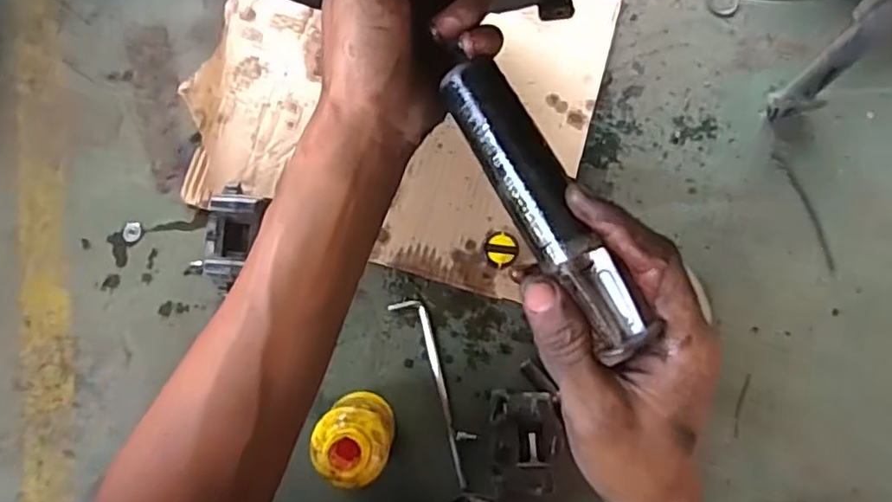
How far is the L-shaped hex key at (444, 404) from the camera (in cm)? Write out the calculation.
Endpoints: (396, 302), (469, 489)
Real size ≈ 19.5 cm
Size in the image = √((469 − 396)² + (489 − 302)²) = 201 px
Focal length ≈ 640 px
Depth = focal length × real size / size in the image = 640 × 19.5 / 201 = 62.1 cm
